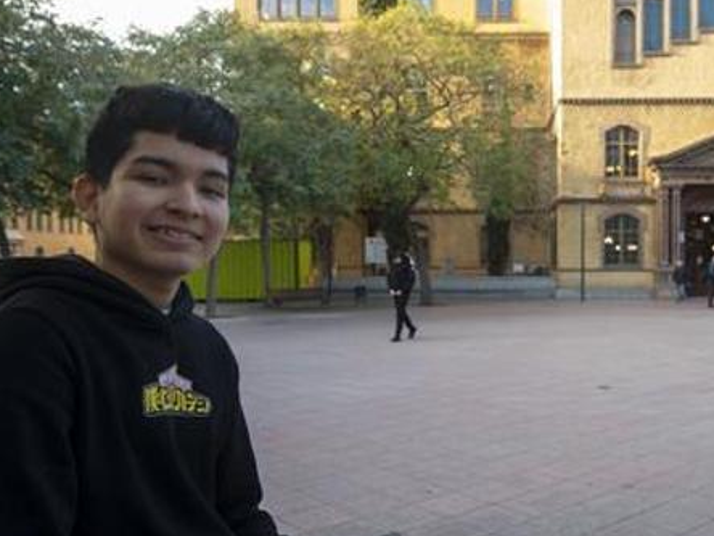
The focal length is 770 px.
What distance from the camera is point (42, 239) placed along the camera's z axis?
6061cm

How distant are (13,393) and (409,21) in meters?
28.8

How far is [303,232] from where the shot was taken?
110ft

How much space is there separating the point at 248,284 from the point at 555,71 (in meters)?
19.2

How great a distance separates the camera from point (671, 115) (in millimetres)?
35453

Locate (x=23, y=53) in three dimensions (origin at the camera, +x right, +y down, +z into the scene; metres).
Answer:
(-7.38, -4.89, 19.11)

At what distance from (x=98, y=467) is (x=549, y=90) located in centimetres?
4482

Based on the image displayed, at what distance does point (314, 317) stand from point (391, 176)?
233 inches

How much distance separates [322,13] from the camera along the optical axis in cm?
4710

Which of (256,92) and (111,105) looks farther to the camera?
(256,92)

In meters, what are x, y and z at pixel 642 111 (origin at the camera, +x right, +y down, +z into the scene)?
(14.05, -7.60, 35.80)

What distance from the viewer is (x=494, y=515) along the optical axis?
513 cm

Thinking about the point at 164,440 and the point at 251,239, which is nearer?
the point at 164,440

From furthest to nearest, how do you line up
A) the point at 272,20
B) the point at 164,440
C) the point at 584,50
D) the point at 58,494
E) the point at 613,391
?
the point at 272,20
the point at 584,50
the point at 613,391
the point at 164,440
the point at 58,494

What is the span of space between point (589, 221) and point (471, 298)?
7362mm

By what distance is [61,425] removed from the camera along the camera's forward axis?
1542 millimetres

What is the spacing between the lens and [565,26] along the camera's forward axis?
3633cm

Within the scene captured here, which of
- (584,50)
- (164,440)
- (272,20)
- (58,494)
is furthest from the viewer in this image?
(272,20)

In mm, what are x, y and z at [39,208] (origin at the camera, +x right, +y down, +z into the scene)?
(-7438, -1441, 20170)

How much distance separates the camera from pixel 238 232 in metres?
30.8

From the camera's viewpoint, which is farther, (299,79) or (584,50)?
(584,50)

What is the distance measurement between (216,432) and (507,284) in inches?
1346

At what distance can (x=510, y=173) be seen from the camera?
29.9 meters
